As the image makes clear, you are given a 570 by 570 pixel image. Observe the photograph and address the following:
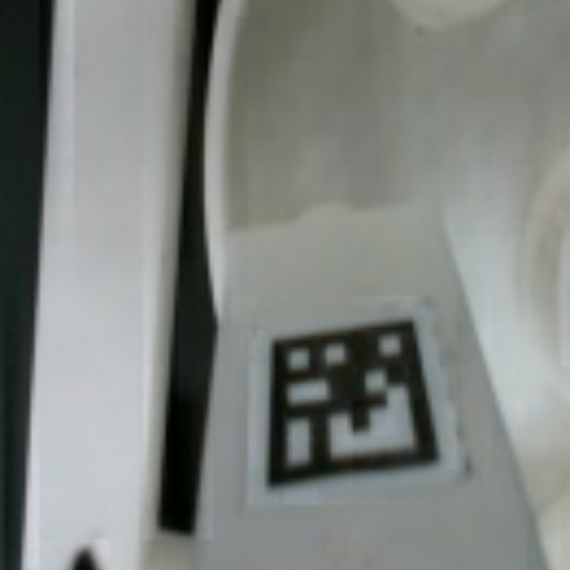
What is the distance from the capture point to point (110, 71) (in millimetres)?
117

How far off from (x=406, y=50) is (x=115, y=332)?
0.214 ft

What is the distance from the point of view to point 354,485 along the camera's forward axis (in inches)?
2.97

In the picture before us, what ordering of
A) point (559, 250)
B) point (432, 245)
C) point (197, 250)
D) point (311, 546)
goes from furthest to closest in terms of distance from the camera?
1. point (197, 250)
2. point (559, 250)
3. point (432, 245)
4. point (311, 546)

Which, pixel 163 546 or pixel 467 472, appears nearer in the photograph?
pixel 467 472

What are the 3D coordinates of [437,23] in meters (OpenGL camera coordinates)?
(0.030, 0.029, -0.132)

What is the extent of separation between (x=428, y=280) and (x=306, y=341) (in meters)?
0.02

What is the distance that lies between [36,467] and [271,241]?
0.05 meters

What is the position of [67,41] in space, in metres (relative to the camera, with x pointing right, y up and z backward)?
(-0.036, 0.023, -0.116)

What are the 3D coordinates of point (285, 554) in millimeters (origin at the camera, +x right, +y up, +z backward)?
(0, -16, -71)

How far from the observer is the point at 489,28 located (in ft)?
0.46

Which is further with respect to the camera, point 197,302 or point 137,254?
point 197,302

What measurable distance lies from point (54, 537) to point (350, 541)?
0.07m

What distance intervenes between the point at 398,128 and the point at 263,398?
6.4cm

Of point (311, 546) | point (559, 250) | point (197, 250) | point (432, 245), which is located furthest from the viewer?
point (197, 250)

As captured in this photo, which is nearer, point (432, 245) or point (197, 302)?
point (432, 245)

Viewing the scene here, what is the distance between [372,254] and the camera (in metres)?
0.10

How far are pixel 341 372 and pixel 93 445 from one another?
55 millimetres

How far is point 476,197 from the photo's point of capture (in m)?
0.14

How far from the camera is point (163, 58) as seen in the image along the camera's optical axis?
117mm

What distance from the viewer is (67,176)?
0.12 m

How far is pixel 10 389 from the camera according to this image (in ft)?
0.49

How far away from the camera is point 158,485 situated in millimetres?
142
